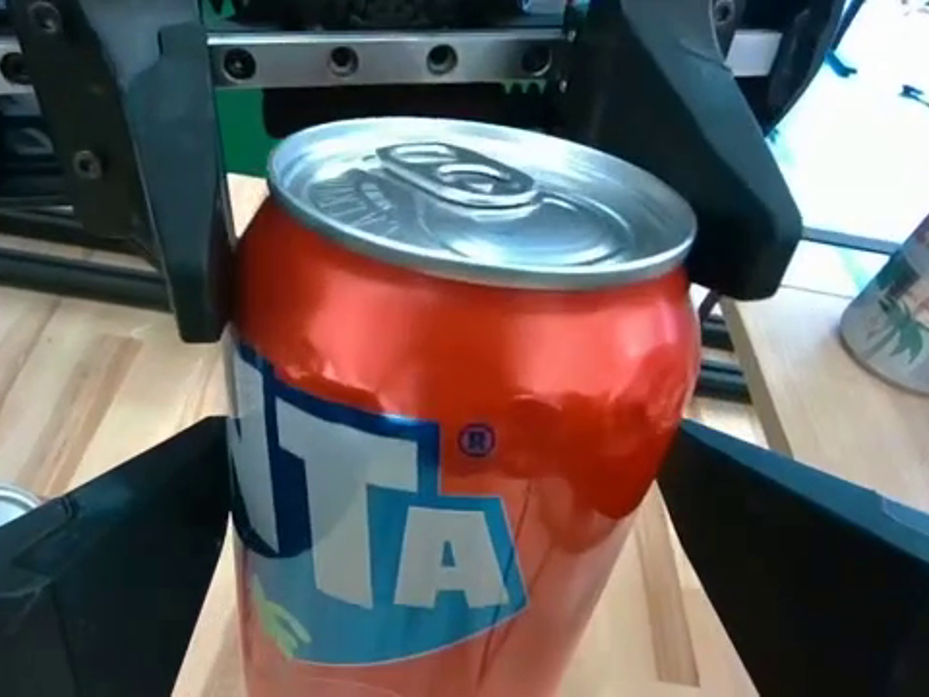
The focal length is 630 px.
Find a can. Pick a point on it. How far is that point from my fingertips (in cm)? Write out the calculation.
Where the fingertips would meet: at (464, 449), depth ≈ 10.9 cm
Can: at (465, 337), depth ≈ 6.5 cm
Ahead = object depth - fingertip depth = 6.5 - 10.9 = -4.4 cm
Right of the fingertips ≈ -0.4 cm
Down from the fingertips ≈ -1.9 cm
Total distance = √(ahead² + right² + down²) = √((-4.4)² + (-0.4)² + (-1.9)²) = 4.8 cm
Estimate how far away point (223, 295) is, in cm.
7.0
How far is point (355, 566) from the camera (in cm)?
7.8
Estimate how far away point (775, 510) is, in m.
0.078
